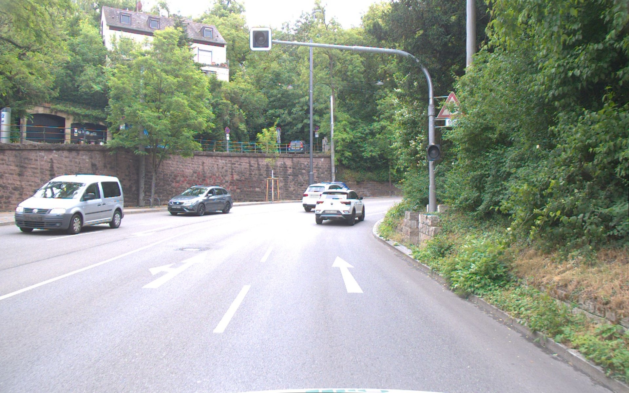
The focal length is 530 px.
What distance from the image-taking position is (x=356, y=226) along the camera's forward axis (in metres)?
23.8

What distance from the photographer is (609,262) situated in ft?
21.2

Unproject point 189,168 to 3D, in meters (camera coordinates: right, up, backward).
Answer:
(-9.50, 1.72, -38.60)

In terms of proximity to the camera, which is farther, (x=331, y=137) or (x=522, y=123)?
(x=331, y=137)

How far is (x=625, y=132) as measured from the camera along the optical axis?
628 cm

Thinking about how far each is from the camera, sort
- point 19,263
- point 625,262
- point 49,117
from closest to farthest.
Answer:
point 625,262 < point 19,263 < point 49,117

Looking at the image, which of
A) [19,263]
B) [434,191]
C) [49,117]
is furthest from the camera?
[49,117]

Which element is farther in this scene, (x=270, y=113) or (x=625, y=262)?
(x=270, y=113)

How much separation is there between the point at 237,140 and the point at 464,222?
153ft

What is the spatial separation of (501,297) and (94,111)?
4515cm

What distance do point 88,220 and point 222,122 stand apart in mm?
36751

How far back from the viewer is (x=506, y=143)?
445 inches

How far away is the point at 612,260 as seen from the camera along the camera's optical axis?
257 inches

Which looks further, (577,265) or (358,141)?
(358,141)

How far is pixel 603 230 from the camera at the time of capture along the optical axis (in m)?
6.50

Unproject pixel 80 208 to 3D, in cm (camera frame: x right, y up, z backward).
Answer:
(-755, -46, -1669)

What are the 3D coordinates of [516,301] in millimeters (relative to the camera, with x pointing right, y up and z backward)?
(2565, -1346, -6877)

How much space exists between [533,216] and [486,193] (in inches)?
127

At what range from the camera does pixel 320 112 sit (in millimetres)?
64860

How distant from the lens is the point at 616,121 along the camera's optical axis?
20.6 ft

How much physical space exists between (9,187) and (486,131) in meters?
22.9

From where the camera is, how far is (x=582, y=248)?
23.1 ft

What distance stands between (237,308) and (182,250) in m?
7.41
